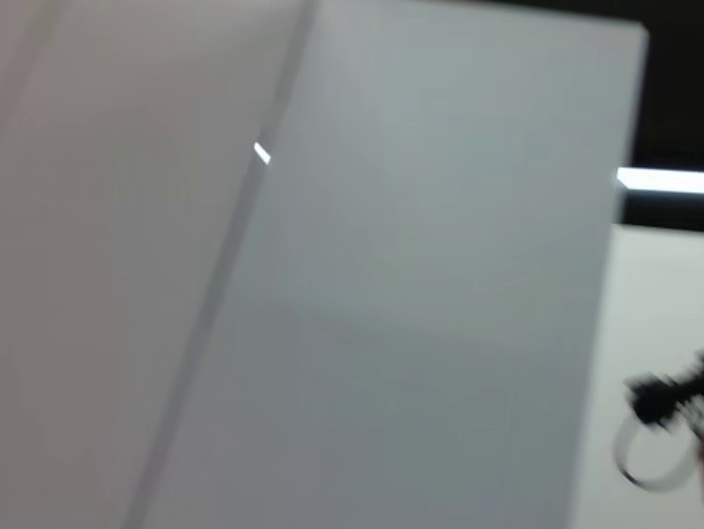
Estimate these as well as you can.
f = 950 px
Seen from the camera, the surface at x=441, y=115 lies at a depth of one thousand one hundred twenty-four millimetres.
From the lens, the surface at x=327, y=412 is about nine hundred sixty-seven millimetres away.
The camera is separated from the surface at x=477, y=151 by one thousand eighty-nine millimetres.
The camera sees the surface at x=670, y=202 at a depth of two thousand nine hundred nine millimetres.
